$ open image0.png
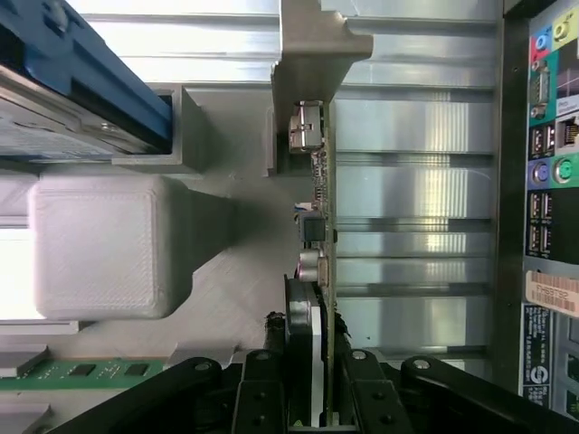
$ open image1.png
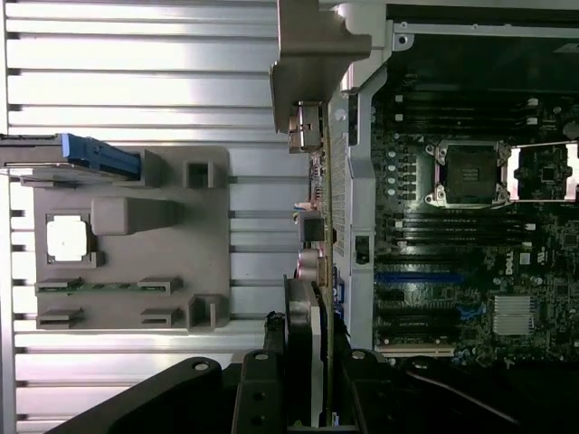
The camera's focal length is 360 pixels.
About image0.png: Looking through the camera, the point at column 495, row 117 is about 20.4 centimetres away.
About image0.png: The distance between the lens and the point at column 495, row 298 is 20.4 centimetres.
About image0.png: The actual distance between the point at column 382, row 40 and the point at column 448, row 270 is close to 14.4 centimetres.
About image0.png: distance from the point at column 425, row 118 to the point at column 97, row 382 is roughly 23.4 centimetres
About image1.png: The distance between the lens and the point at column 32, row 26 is 39.9 centimetres.
